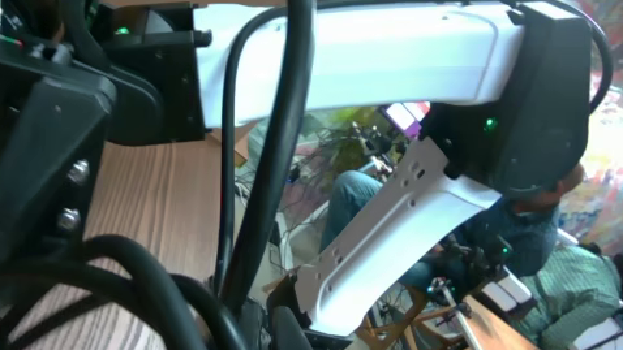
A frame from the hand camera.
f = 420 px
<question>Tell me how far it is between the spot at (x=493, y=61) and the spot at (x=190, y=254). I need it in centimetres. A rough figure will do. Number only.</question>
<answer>46</answer>
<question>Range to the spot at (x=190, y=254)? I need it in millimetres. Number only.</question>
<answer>575</answer>
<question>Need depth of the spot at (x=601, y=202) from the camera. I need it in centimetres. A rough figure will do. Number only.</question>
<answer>337</answer>
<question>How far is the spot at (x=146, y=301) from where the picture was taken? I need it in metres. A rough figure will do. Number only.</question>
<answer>0.06</answer>
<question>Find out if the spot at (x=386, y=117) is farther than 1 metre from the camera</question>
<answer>Yes.</answer>
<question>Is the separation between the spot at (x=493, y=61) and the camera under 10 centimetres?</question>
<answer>No.</answer>
